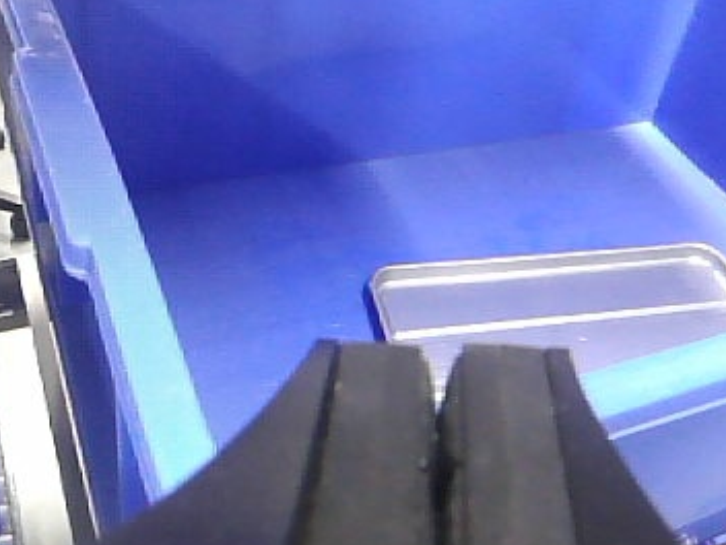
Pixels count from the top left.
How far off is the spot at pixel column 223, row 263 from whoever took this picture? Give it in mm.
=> 564 mm
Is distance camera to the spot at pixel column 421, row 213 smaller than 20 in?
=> no
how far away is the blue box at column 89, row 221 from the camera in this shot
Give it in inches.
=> 13.1 in
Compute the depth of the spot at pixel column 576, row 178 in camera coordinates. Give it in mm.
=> 668 mm
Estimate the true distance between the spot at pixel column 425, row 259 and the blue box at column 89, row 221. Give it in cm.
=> 27.7 cm
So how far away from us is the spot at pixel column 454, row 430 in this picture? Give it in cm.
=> 10.0 cm
